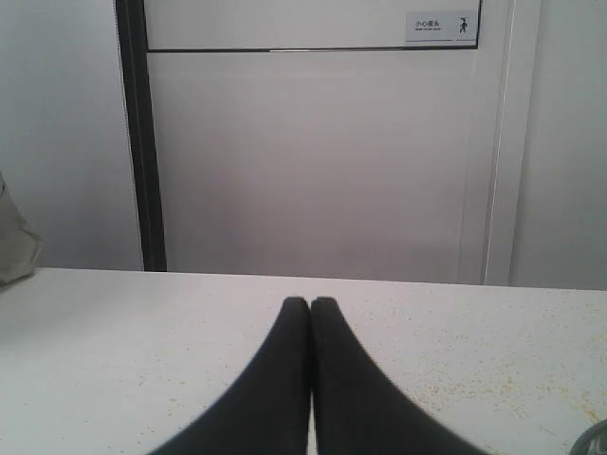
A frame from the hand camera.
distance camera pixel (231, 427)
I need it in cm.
6.5 centimeters

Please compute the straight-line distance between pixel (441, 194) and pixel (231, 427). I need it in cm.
100.1 centimeters

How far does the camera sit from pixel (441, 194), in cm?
101.4 centimeters

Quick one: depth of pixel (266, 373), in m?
0.081 meters

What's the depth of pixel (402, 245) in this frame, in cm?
105.2 centimeters

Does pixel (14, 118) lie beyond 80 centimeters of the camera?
yes

